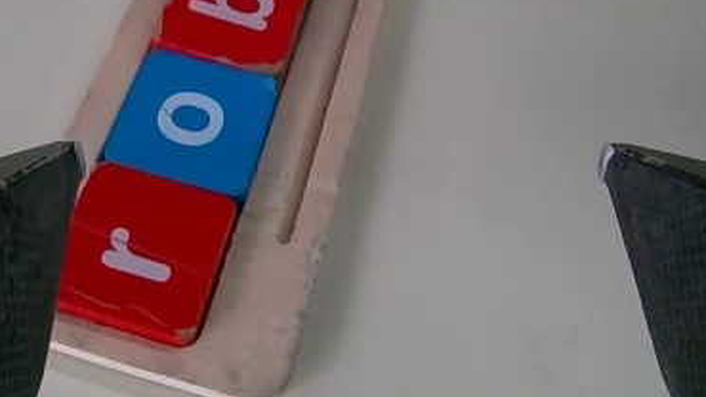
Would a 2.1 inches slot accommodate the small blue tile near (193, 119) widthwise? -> yes
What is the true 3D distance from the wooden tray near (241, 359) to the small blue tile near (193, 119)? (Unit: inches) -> Straight line: 2 inches.
